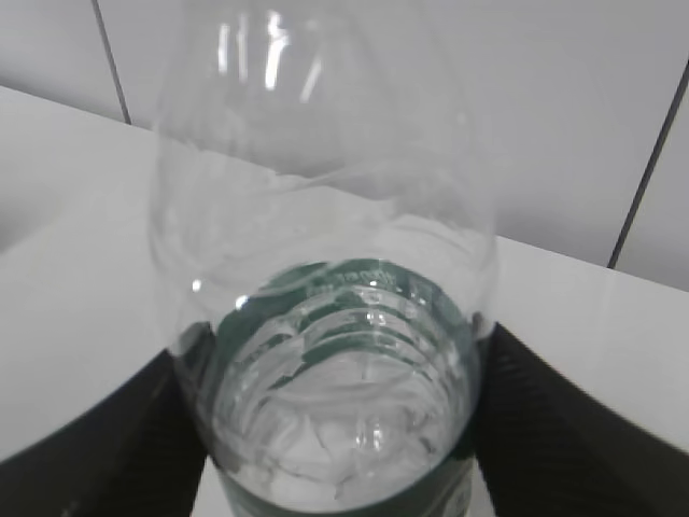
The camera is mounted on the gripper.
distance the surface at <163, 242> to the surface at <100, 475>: 10.7 in
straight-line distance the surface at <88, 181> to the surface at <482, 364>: 14.0 in
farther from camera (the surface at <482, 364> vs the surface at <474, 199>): the surface at <474, 199>
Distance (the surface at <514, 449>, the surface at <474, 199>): 10.1 in
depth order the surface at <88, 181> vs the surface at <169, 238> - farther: the surface at <88, 181>
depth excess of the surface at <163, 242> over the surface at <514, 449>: 9.1 in
